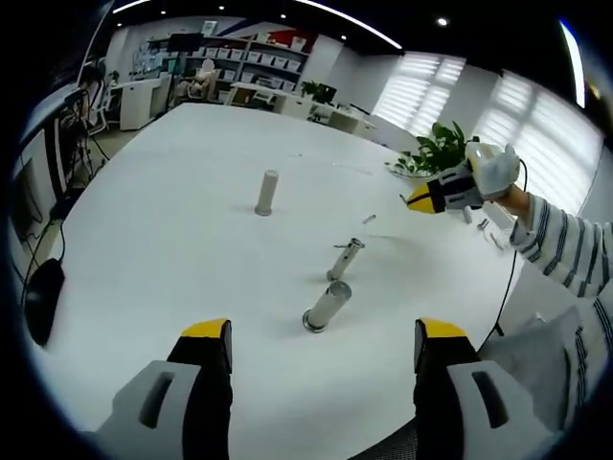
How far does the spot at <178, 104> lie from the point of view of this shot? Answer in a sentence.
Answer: The camera is separated from the spot at <178, 104> by 247.6 cm.
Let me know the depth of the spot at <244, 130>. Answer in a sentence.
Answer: The distance between the lens and the spot at <244, 130> is 54.3 cm.
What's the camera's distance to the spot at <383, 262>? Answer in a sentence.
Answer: In this image, the depth of the spot at <383, 262> is roughly 30.9 cm.
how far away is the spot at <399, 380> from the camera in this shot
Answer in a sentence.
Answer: In camera coordinates, the spot at <399, 380> has a depth of 16.5 cm.
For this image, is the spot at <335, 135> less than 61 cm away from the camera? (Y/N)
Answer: N
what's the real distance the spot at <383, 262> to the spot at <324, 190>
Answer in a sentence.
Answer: The vector from the spot at <383, 262> to the spot at <324, 190> has a length of 19.5 cm.
